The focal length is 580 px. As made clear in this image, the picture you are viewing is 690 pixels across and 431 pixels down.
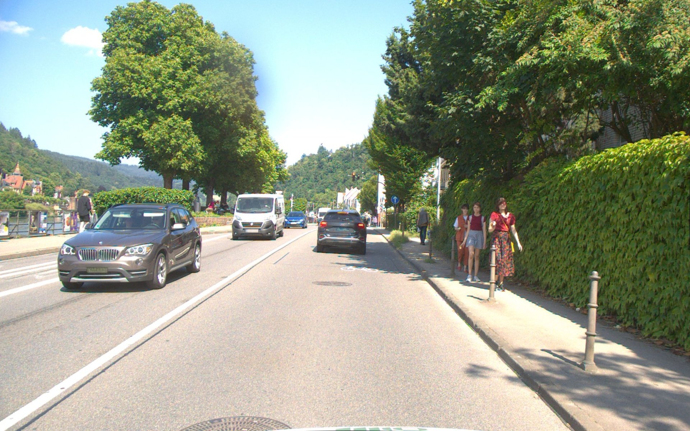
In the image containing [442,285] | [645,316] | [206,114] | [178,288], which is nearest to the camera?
[645,316]

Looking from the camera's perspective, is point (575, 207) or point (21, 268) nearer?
point (575, 207)

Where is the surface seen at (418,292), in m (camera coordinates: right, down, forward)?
(1.29, 1.46, 11.01)

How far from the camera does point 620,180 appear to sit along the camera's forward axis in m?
8.01

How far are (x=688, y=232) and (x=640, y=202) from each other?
1088mm

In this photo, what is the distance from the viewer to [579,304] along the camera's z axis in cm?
908

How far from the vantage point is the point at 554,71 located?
988cm

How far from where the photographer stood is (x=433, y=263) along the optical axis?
16.3 metres

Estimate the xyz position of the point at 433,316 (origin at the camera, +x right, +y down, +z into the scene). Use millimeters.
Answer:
(1236, 1482, 8605)

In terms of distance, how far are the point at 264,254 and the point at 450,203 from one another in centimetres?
721

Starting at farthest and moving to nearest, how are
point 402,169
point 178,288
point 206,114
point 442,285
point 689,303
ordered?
point 206,114, point 402,169, point 442,285, point 178,288, point 689,303

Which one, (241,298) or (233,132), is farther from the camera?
(233,132)

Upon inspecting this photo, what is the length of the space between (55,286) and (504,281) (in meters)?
8.35

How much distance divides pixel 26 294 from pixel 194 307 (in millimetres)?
3381

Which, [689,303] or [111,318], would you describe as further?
[111,318]

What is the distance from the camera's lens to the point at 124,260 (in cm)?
1031

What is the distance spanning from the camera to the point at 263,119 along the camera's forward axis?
169ft

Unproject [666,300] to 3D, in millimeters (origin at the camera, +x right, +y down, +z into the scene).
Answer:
(3760, 1003, 6910)

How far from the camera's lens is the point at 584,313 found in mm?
8380

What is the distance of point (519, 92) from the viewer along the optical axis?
11306 mm

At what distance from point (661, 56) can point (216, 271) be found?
966 cm

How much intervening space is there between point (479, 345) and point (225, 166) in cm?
5767

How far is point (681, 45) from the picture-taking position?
8063 mm
